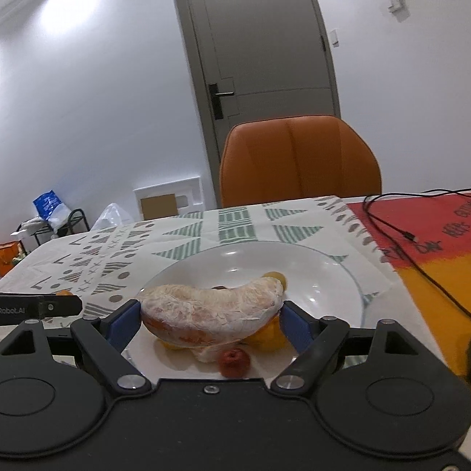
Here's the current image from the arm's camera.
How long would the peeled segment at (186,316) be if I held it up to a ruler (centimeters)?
6.7

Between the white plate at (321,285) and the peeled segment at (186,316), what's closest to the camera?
peeled segment

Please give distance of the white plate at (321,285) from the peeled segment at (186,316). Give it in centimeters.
16.9

